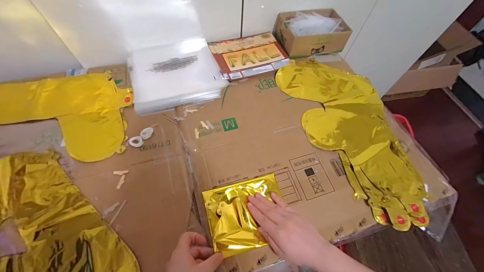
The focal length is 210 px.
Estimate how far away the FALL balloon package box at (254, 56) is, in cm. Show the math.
Edge pixels: (216, 61), (283, 49)
Physical size ~ 20.3 cm
Size in pixels = sqrt((283 - 216)**2 + (61 - 49)**2) = 68 px
Depth = focal length * physical size / size in pixels = 210 * 20.3 / 68 = 62.7 cm
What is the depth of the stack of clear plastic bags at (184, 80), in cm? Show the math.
Edge pixels: (133, 103), (229, 83)
Physical size ~ 25.8 cm
Size in pixels = sqrt((229 - 133)**2 + (103 - 83)**2) = 98 px
Depth = focal length * physical size / size in pixels = 210 * 25.8 / 98 = 55.3 cm
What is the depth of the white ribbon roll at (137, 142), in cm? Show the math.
Edge pixels: (128, 142), (143, 142)
Physical size ~ 3.4 cm
Size in pixels = 143 - 128 = 15 px
Depth = focal length * physical size / size in pixels = 210 * 3.4 / 15 = 47.6 cm
